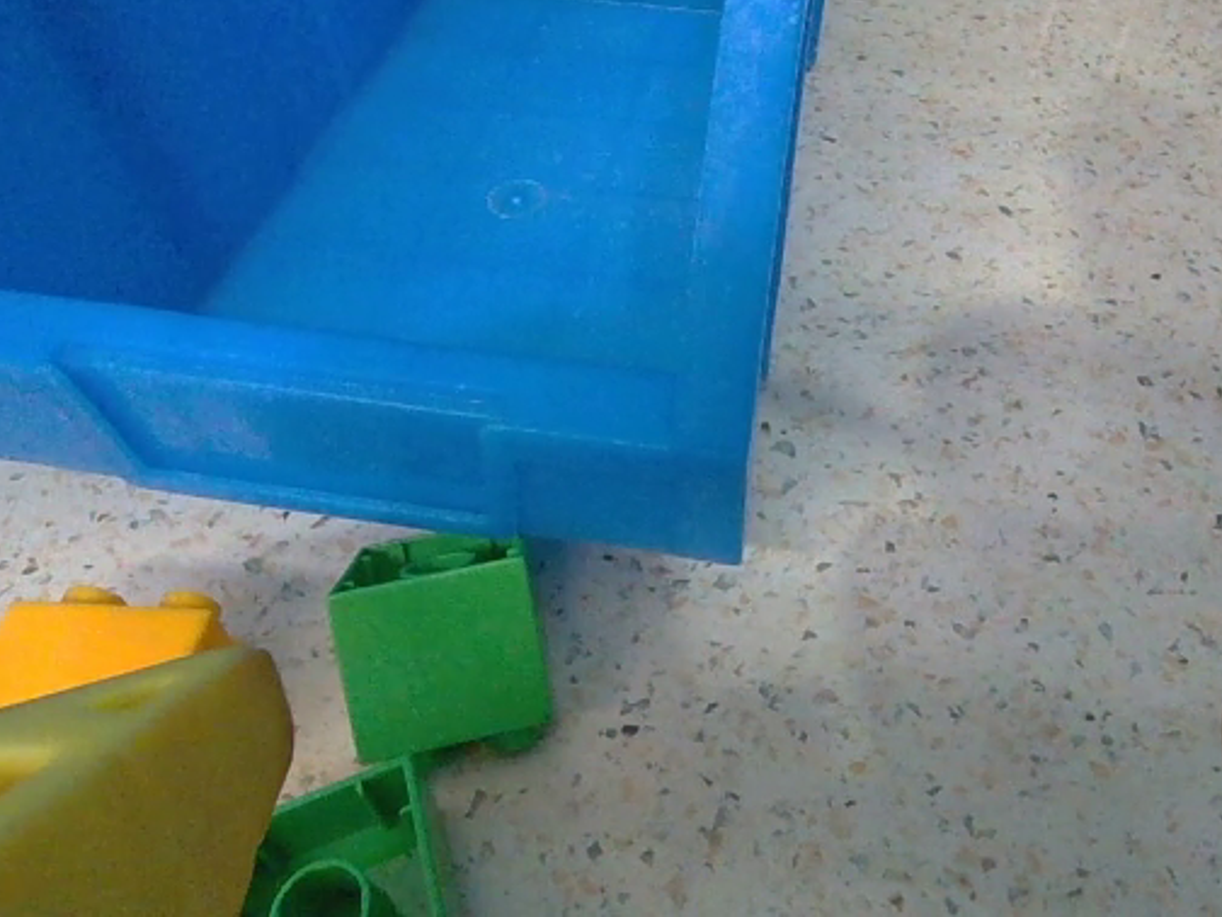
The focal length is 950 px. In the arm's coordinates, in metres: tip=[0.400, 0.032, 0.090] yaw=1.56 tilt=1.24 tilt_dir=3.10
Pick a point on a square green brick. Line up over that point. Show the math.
Square green brick: at (440, 656)
Going straight down, the gripper lands at: (725, 913)
Gap right in the picture ≈ -0.047 m
Gap up in the picture ≈ 0.030 m
Picture right, in the arm's axes = (cos(yaw), sin(yaw)) = (cos(1.56), sin(1.56)) = (0.011, 1.000)
Picture up, in the arm's axes = (-sin(yaw), cos(yaw)) = (-1.000, 0.011)
Move = gap right · picture right + gap up · picture up = -0.047 · (0.011, 1.000) + 0.030 · (-1.000, 0.011) = (-0.031, -0.047) m
Goal = tip + move = (0.400, 0.032) + (-0.031, -0.047) = (0.369, -0.015) m
Distance to move = √((-0.031)² + (-0.047)²) = 0.056 m
Lined up before the move (within 0.02 m)? 0.056 ≥ 0.02, so no
